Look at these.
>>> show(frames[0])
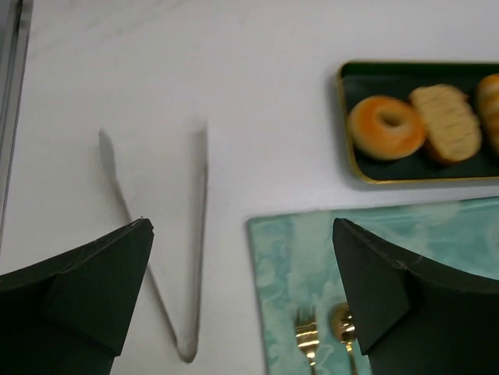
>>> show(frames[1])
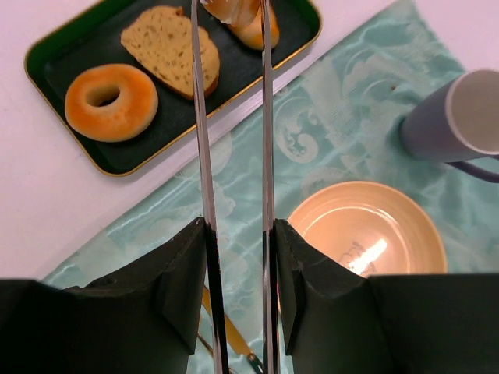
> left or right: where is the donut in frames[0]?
Right.
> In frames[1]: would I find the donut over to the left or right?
Left.
